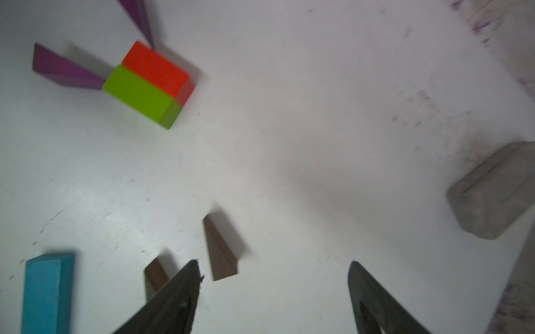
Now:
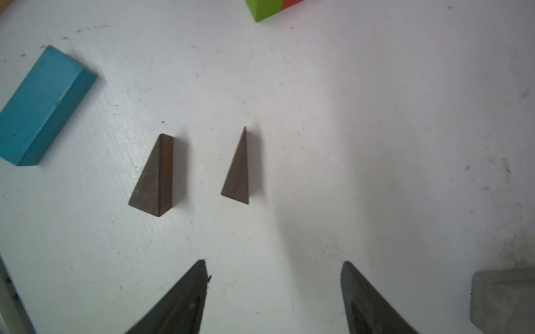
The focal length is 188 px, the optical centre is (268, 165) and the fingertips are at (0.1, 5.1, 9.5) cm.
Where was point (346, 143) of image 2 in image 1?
[291, 166]
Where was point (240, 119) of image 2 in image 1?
[198, 208]
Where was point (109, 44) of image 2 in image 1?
[70, 224]
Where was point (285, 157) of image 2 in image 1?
[249, 211]
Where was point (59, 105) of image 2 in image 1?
[59, 298]
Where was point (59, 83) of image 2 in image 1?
[50, 283]
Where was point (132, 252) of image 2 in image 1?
out of view
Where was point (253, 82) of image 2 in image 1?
[193, 172]
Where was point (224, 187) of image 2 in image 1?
[213, 274]
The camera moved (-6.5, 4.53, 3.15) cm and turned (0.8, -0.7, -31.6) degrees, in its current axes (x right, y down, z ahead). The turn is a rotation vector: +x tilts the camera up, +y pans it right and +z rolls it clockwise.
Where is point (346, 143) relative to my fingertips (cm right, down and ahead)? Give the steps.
In image 1: (291, 166)
Lens distortion: small
With the camera's turn undone = (291, 166) rotated by (-0.8, 0.7, 31.6) degrees = (289, 181)
Parallax in x = 289 − 346 = -57 px
Pixels from centre = 289 − 268 = 21 px
Depth = (focal length × move right − pixels from centre × move ahead) / parallax = (188 × (-6.5) − 21 × 3.15) / (-57) = (-1222 − 66.15) / (-57) = -1288.15 / (-57) = 22.6 cm
Right of the camera ≈ 9.3 cm
Down from the camera ≈ -2.5 cm
Offset = (right, down, depth) − fingertips = (9.3, -2.5, 22.6) − (0.1, 5.1, 9.5) = (9.2, -7.6, 13.1) cm
Is that point where the fingertips would close? no
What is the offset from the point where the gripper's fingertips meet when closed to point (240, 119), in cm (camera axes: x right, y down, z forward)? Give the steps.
In image 1: (198, 208)
Lens distortion: small
With the camera's turn undone = (198, 208) rotated by (-0.8, 0.7, 31.6) degrees = (188, 168)
Parallax in x = 188 − 240 = -52 px
Pixels from centre = 188 − 268 = -80 px
Depth = (focal length × move right − pixels from centre × move ahead) / parallax = (188 × (-6.5) − (-80) × 3.15) / (-52) = (-1222 − (-252)) / (-52) = -970 / (-52) = 18.7 cm
Right of the camera ≈ -2.8 cm
Down from the camera ≈ -4.3 cm
Offset = (right, down, depth) − fingertips = (-2.8, -4.3, 18.7) − (0.1, 5.1, 9.5) = (-2.9, -9.4, 9.2) cm
Is that point where the fingertips would close? no
